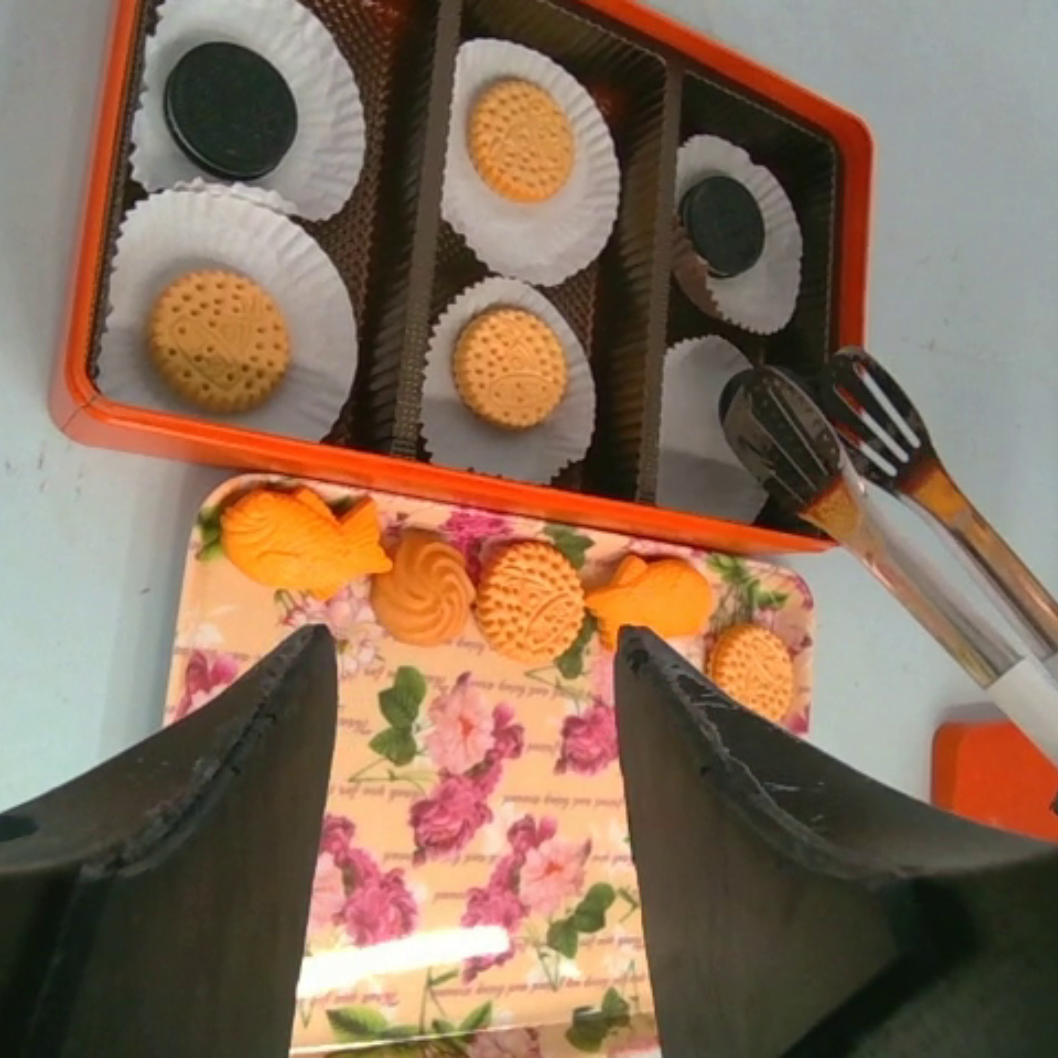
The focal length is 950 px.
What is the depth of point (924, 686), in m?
0.52
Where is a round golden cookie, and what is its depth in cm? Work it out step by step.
Location: (214, 325)
Opposite edges: (150, 341), (287, 341)
Apparent size = 287 - 150 = 137 px
Real size ≈ 4.6 cm
Distance = focal length × real size / apparent size = 950 × 4.6 / 137 = 31.9 cm
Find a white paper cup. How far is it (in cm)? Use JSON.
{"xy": [534, 241], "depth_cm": 39.5}
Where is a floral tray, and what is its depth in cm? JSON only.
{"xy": [474, 953], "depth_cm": 36.9}
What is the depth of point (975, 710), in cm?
53.7
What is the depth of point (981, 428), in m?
0.55
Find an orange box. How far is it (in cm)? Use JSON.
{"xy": [715, 93], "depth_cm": 40.6}
